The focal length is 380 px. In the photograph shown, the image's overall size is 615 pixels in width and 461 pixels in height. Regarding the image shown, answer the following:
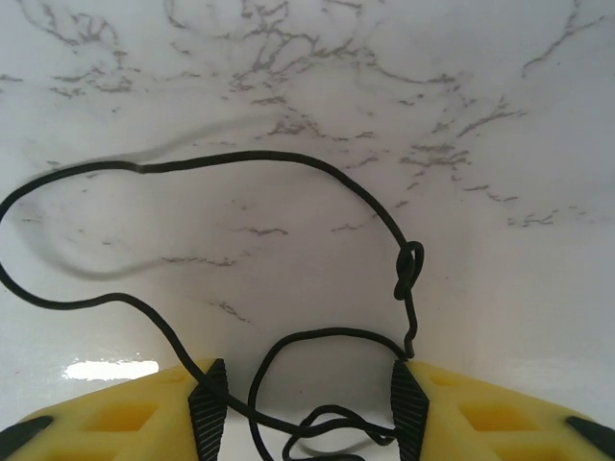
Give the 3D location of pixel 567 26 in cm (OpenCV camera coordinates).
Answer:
(5.4, -4.3, 7.8)

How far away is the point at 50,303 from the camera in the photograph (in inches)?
3.54

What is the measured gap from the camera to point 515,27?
0.08 m

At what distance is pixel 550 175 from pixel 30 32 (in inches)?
4.54

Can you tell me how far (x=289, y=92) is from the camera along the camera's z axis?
0.08 m

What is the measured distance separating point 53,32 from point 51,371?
0.258ft

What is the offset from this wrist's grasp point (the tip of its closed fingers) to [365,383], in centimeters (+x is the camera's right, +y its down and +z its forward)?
(1.4, 0.2, 0.1)

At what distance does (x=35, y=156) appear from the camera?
83 mm

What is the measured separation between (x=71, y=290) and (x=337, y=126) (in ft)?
0.24

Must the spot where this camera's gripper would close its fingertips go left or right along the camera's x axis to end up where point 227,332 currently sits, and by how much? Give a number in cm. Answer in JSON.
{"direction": "left", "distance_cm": 2.0}

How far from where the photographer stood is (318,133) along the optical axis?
82 mm

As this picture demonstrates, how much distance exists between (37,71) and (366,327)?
0.09 meters

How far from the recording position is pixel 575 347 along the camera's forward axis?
0.09 metres

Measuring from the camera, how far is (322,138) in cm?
8.2

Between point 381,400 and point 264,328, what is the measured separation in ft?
0.11

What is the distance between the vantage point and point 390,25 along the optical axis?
0.255 ft

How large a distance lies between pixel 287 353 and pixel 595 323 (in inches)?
2.92

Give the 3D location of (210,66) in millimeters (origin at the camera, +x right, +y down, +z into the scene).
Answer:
(-20, -35, 80)

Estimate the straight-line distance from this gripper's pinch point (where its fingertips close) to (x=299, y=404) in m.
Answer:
0.008

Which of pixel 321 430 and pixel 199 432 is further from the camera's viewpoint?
pixel 321 430

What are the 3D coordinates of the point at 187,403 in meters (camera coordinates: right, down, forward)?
(-0.022, 0.031, 0.069)

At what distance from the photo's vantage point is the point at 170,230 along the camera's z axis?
8.6cm
